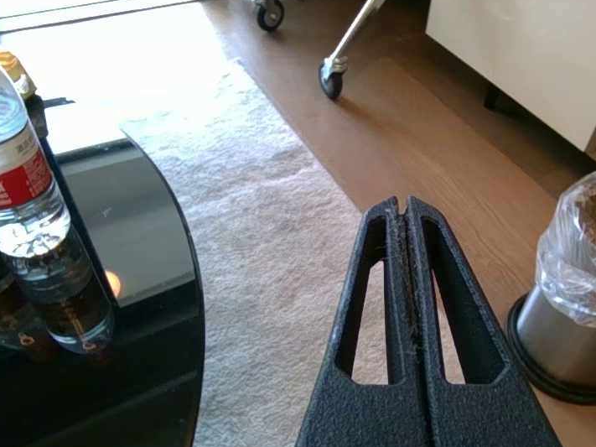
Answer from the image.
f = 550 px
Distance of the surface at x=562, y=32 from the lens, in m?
approximately 1.097 m
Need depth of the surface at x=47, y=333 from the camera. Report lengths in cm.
approximately 43.2 cm
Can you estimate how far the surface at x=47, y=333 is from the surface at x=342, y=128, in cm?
approximately 105.1 cm
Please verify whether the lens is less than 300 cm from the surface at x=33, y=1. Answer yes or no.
yes
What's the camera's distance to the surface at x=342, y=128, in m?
approximately 1.387 m
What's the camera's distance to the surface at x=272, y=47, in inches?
approximately 65.6 in
